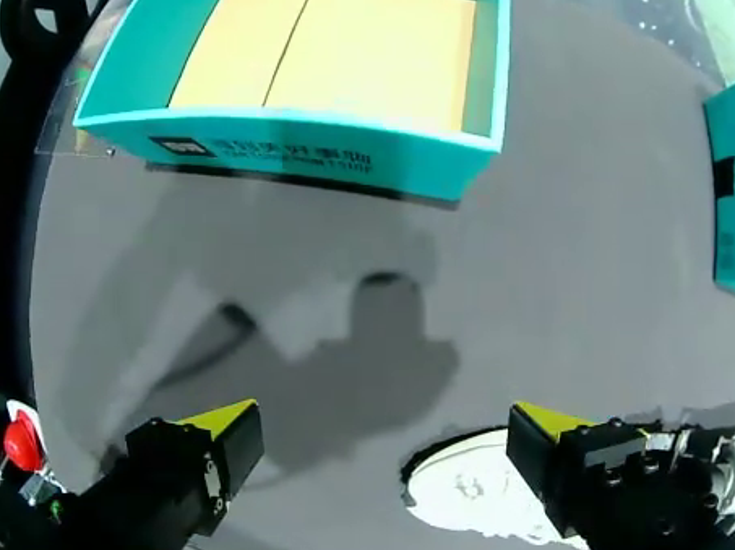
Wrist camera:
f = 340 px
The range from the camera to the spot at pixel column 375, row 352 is 328 mm.
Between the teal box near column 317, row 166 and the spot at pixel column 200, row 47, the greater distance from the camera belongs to the spot at pixel column 200, row 47.
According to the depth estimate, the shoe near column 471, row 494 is 259 mm from the camera.
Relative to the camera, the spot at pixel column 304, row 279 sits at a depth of 333 mm.
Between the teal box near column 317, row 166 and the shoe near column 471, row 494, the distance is 327 mm.
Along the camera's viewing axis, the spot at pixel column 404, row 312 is 326 mm out.
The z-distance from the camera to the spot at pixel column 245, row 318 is 338 mm.
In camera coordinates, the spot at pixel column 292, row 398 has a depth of 334 mm.
